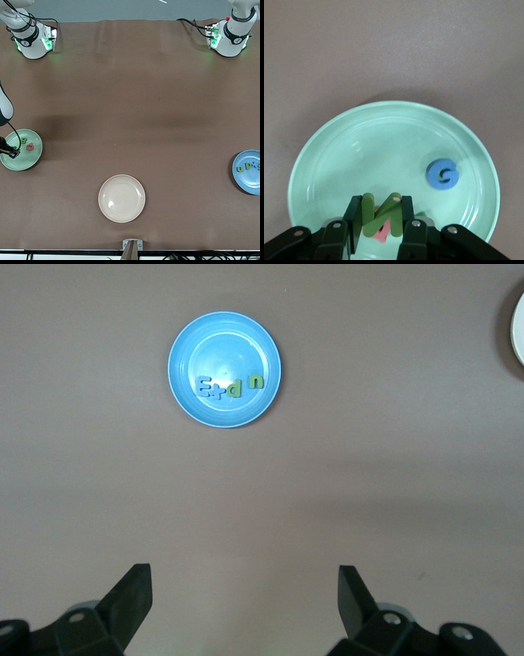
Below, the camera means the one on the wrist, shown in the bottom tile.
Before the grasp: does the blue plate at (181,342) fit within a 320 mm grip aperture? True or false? true
